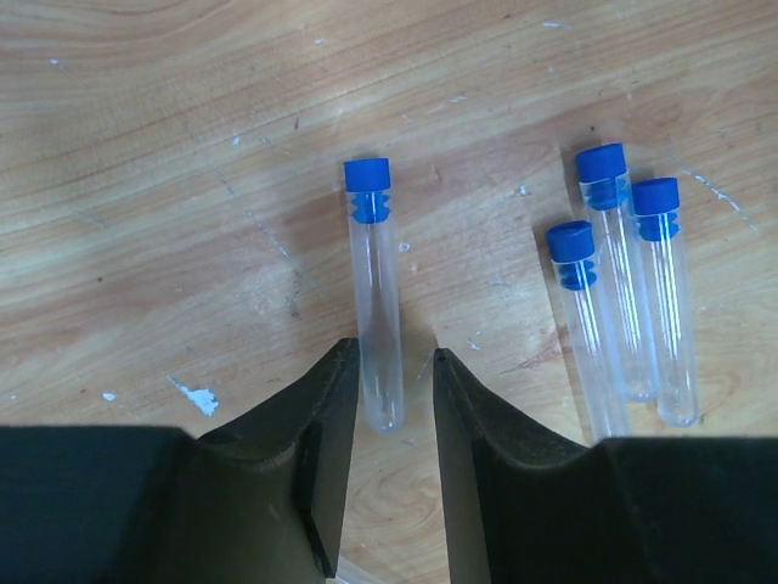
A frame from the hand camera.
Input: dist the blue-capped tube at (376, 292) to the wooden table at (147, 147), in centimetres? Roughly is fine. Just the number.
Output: 8
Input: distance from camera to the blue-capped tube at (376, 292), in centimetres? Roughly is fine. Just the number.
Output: 15
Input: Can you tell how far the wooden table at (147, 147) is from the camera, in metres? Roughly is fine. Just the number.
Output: 0.13
